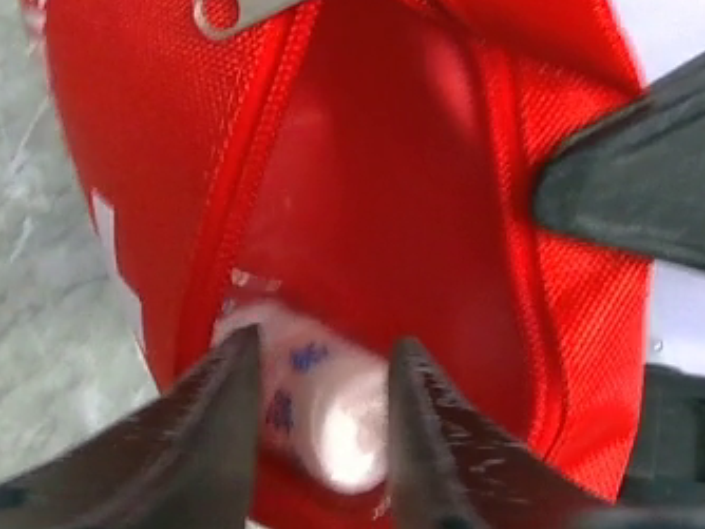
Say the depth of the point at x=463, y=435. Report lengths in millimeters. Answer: 98 millimeters
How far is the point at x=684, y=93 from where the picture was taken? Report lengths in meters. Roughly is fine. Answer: 0.13 meters
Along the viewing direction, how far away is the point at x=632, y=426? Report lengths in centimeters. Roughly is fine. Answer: 16 centimeters
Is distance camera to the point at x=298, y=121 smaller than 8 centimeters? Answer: no
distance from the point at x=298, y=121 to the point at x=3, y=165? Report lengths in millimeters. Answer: 191 millimeters
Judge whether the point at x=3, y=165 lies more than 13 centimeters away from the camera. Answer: yes
